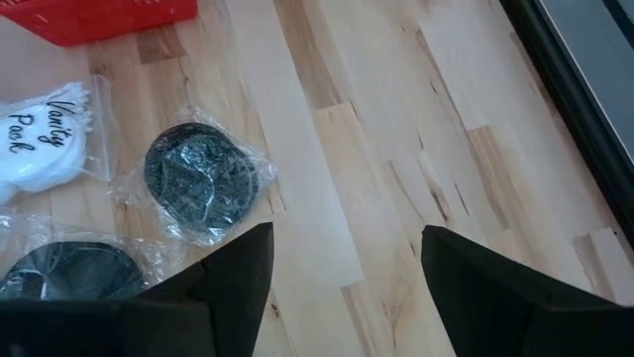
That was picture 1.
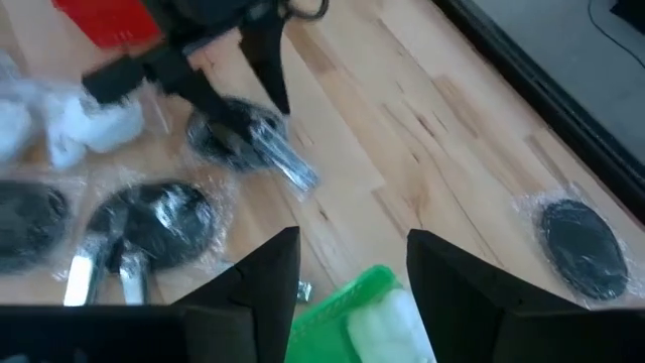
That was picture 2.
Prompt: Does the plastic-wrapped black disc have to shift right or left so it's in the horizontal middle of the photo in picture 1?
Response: right

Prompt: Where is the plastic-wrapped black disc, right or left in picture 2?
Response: left

